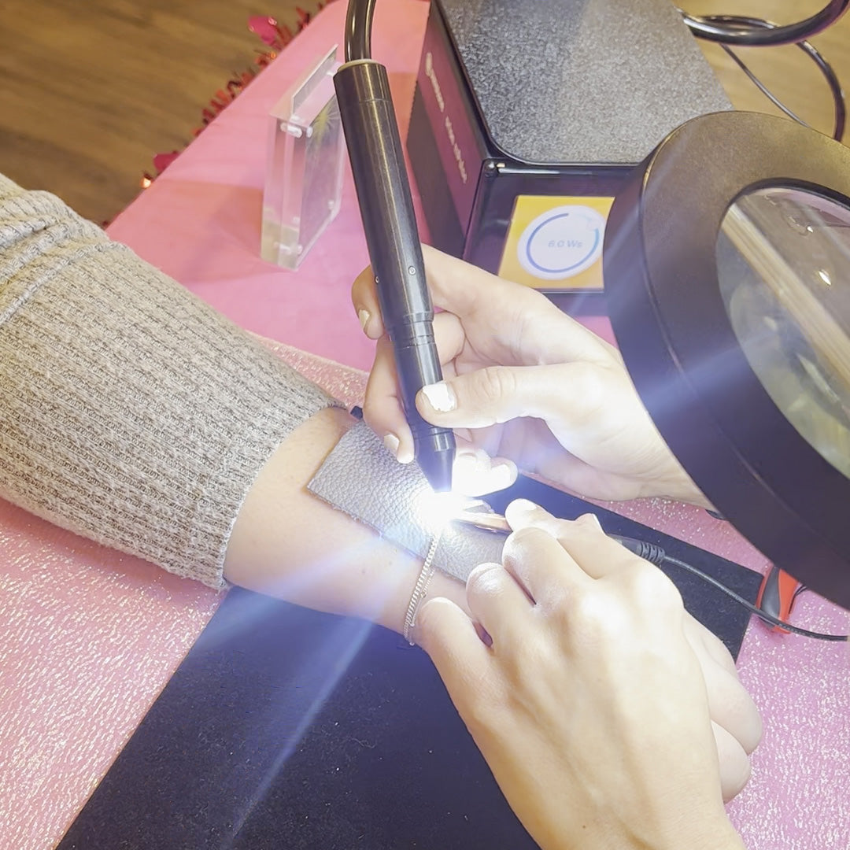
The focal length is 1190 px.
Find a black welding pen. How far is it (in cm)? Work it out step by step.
Pixel: (394, 249)
Edge pixels: (357, 62), (442, 490)
Size in the image = sqrt((442 - 357)^2 + (490 - 62)^2) = 436 px
Physical size ≈ 16.0 cm
Distance = focal length * physical size / size in the image = 1190 * 16.0 / 436 = 43.7 cm
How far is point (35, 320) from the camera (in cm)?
45.6
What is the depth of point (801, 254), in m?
0.364
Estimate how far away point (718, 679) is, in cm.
45.6
